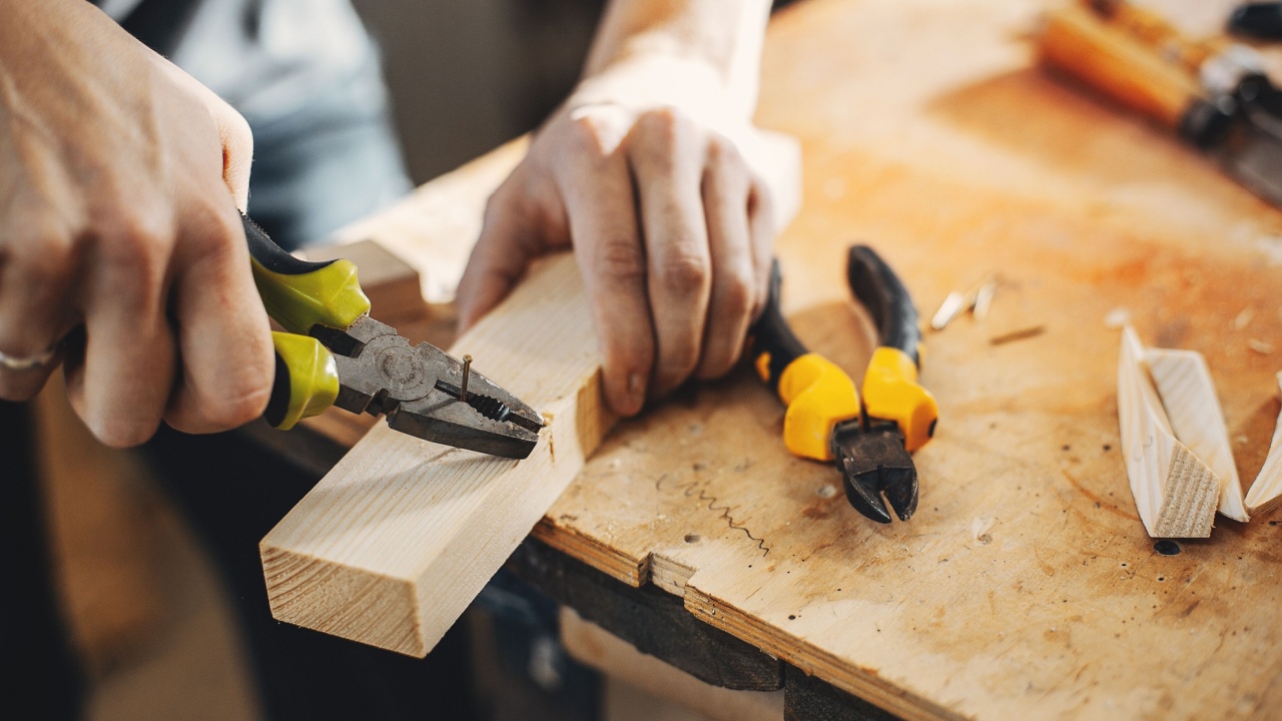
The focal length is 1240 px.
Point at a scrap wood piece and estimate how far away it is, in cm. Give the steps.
Position in the image: (444, 497)
Opposite edges: (325, 631), (763, 131)
Apparent size = √((763 - 325)² + (631 - 131)²) = 665 px
Real size ≈ 24.5 cm
Distance from the camera = focal length × real size / apparent size = 1240 × 24.5 / 665 = 45.7 cm
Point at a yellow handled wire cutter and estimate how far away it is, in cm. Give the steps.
Position in the image: (838, 402)
Opposite edges: (851, 247), (887, 523)
Apparent size = √((887 - 851)² + (523 - 247)²) = 278 px
Real size ≈ 11.3 cm
Distance from the camera = focal length × real size / apparent size = 1240 × 11.3 / 278 = 50.4 cm
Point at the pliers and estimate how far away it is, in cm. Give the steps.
Position in the image: (372, 362)
Opposite edges: (254, 279), (529, 455)
Apparent size = √((529 - 254)² + (455 - 279)²) = 326 px
Real size ≈ 11.5 cm
Distance from the camera = focal length × real size / apparent size = 1240 × 11.5 / 326 = 43.7 cm
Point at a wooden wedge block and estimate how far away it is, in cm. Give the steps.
Position in the image: (1159, 457)
Opposite edges: (1123, 331), (1190, 537)
Apparent size = √((1190 - 1123)² + (537 - 331)²) = 217 px
Real size ≈ 8.2 cm
Distance from the camera = focal length × real size / apparent size = 1240 × 8.2 / 217 = 46.9 cm
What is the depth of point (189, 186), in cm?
37.9
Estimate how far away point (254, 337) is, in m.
0.40
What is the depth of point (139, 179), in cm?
36.7
